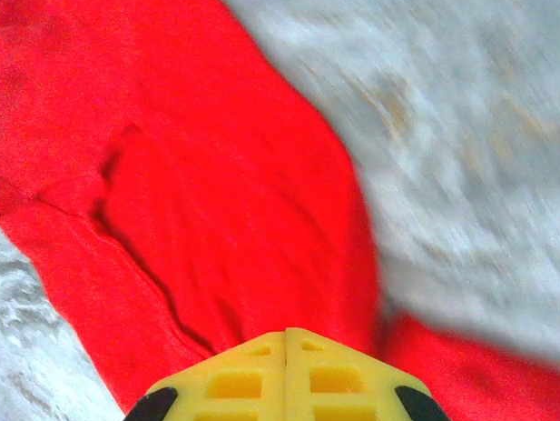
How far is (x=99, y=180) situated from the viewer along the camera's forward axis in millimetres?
273

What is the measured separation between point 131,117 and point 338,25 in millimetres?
158

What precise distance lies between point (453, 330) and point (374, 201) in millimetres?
72

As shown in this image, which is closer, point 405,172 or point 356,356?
point 356,356

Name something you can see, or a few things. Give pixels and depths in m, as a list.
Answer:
- red cloth [199, 176]: 0.228 m

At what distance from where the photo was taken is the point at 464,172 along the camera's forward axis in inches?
6.46

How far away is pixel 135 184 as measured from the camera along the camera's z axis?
0.25 m

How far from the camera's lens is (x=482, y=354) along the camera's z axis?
0.523 feet

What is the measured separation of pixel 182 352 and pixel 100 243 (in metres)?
0.10

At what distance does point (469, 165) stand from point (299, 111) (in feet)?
0.30

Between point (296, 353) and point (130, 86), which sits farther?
point (130, 86)

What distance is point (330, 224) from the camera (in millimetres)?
187

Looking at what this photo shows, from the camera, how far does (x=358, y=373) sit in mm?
69

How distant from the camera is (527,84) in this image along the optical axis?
153mm

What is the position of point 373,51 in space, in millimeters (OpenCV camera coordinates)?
(48, -82, 182)

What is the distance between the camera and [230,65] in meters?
0.22

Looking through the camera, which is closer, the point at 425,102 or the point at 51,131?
the point at 425,102

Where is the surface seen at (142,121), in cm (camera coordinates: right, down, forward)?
(-9.8, -6.3, 25.2)
